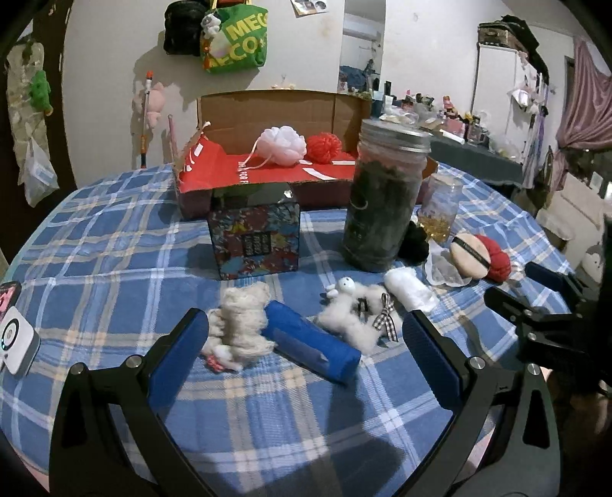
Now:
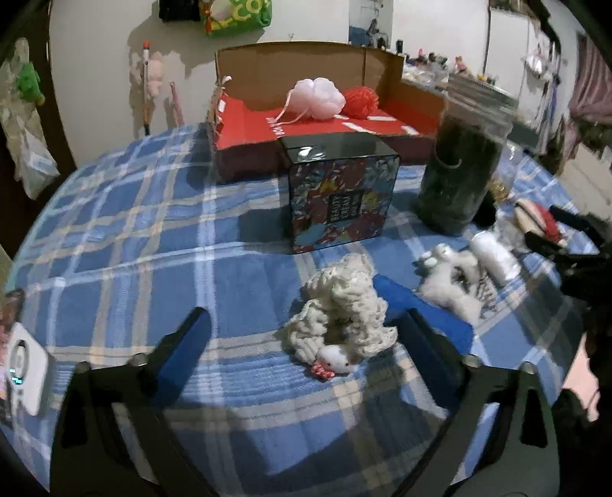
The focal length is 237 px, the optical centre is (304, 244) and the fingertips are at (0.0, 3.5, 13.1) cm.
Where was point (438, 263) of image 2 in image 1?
[338, 294]
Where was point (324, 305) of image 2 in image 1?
[223, 314]
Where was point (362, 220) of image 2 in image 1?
[275, 255]
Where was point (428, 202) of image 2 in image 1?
[345, 241]
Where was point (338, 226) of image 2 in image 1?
[254, 260]
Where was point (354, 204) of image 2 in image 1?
[264, 243]
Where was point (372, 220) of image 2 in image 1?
[284, 256]
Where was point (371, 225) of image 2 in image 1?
[284, 260]
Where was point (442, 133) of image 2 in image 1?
[354, 178]
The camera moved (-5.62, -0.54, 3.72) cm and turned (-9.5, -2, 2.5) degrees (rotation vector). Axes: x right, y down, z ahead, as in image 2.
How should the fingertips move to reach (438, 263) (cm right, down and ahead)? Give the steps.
Same point in image 1: (338, 294)
Lens distortion: too large to triangulate
Depth ≈ 13.9 cm
Right of the camera ≈ 8.9 cm
Down from the camera ≈ 1.3 cm
Offset = (right, down, depth) − fingertips = (8.9, 1.3, 13.9) − (0.0, 3.5, 13.1) = (8.9, -2.2, 0.8) cm
Would closing now pinch that exact spot? no
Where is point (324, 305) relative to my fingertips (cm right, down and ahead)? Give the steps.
Same point in image 1: (223, 314)
Lens distortion: too large to triangulate
Depth ≈ 10.8 cm
Right of the camera = (x − centre x) × depth ÷ focal length = (324 − 304) × 10.8 ÷ 237 = 0.9 cm
Down from the camera = (y − centre y) × depth ÷ focal length = (305 − 244) × 10.8 ÷ 237 = 2.8 cm
Offset = (right, down, depth) − fingertips = (0.9, 2.8, 10.8) − (0.0, 3.5, 13.1) = (0.9, -0.7, -2.3) cm
Would closing now pinch that exact spot? maybe
